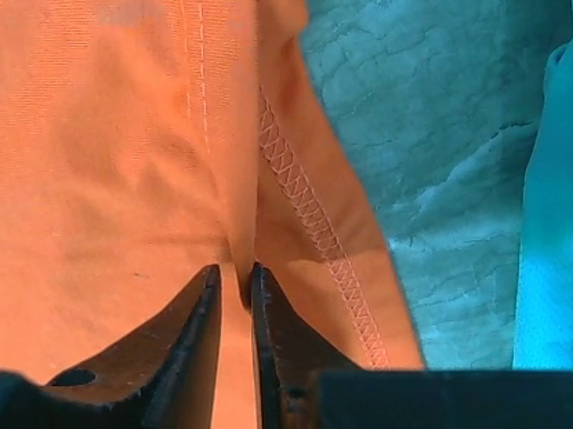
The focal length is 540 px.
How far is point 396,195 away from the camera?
0.15 m

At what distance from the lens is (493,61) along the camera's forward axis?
0.412 feet

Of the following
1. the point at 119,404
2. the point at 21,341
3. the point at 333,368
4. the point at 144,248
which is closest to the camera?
the point at 119,404

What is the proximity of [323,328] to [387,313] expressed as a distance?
0.065 feet

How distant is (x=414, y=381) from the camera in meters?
0.03

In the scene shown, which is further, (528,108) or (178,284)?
(178,284)

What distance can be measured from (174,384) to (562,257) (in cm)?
10.2

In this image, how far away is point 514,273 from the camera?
0.524ft

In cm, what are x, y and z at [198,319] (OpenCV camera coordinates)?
(-1.7, 2.0, 10.4)

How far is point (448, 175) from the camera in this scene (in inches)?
5.60

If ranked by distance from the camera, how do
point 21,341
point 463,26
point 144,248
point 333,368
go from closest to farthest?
point 333,368
point 463,26
point 144,248
point 21,341

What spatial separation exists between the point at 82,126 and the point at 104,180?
1.5 centimetres

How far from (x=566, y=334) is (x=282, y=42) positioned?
10.3cm

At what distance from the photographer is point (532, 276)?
0.14 m

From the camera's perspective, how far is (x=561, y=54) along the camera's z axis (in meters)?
0.12

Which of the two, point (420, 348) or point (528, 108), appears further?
point (420, 348)

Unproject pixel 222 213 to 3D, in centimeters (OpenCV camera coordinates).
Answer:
(-1.7, 0.0, 14.4)

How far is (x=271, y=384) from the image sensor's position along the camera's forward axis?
0.07 m

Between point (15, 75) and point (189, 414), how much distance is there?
0.295 feet

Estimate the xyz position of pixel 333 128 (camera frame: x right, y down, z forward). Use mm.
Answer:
(11, -21, 135)

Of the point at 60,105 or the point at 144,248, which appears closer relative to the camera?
the point at 60,105

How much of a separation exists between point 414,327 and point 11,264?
12.4 cm

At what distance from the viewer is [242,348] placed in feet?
0.57
